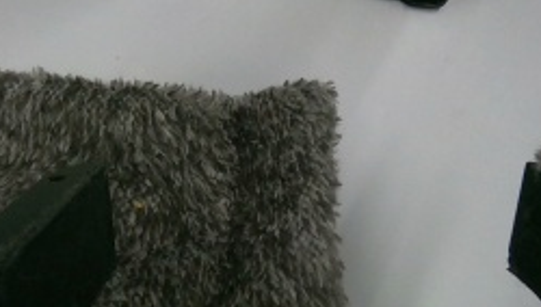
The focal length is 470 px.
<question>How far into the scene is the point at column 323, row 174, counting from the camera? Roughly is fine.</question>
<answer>Around 0.13 metres</answer>
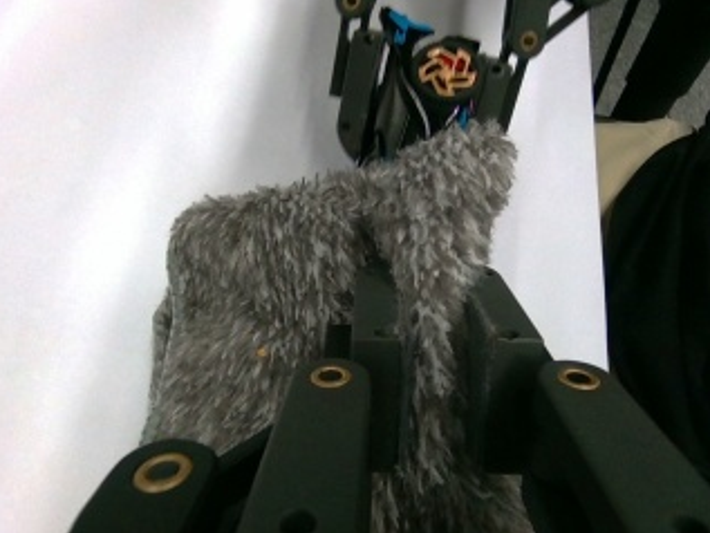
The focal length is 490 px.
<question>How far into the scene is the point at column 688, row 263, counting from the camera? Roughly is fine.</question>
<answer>Around 0.27 metres</answer>
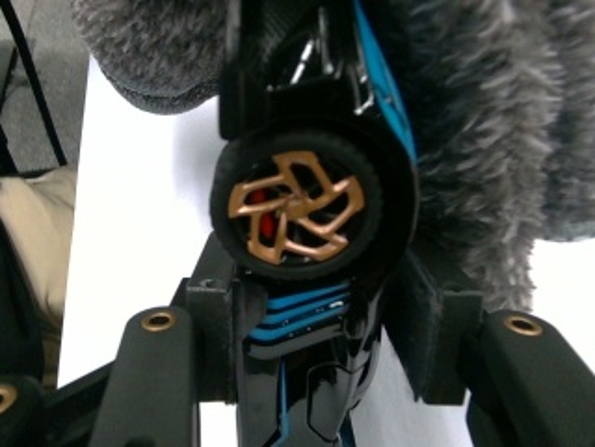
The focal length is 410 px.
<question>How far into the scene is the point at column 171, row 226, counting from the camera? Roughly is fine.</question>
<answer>Around 0.19 metres</answer>
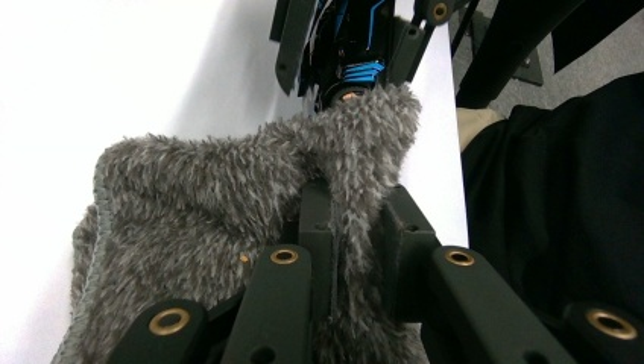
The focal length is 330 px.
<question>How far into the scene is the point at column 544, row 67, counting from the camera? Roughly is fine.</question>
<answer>Around 1.34 metres</answer>
